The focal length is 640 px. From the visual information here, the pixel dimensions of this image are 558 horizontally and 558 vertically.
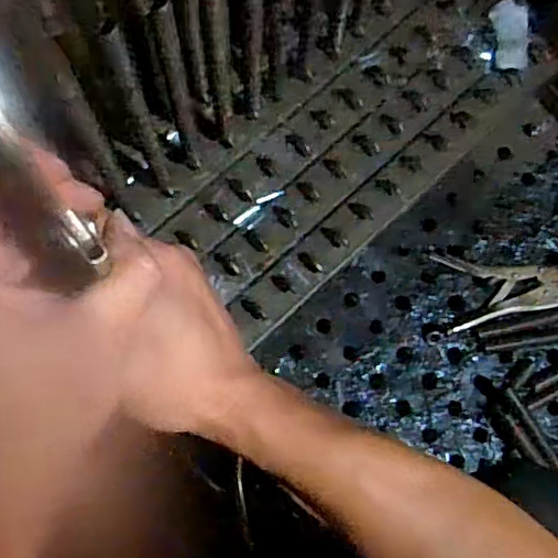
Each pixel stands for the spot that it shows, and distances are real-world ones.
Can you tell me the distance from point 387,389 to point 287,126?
35.0 centimetres

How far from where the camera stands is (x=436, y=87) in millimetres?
851

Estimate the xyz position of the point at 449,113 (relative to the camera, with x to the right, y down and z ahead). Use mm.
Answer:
(218, -205, 836)

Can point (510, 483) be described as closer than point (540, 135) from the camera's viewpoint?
Yes

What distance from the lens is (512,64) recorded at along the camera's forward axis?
2.797 ft

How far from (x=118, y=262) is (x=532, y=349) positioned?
0.708 m

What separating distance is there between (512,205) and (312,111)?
0.308 metres

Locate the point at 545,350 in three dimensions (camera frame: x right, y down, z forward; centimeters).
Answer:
(37.1, 9.7, 85.1)

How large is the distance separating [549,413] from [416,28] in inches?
21.11

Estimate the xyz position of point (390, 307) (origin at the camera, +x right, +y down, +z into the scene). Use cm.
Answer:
(15.1, 3.9, 85.8)

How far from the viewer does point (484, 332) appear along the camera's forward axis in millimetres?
846

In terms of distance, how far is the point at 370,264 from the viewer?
2.832 feet

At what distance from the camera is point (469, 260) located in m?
0.869

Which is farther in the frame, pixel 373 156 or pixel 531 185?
pixel 531 185

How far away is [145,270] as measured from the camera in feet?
0.972

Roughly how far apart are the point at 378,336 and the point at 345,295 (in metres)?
0.070

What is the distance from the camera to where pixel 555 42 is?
0.839 m

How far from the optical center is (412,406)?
82.4 cm

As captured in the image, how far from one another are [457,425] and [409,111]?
40.5cm

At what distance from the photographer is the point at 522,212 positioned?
894mm
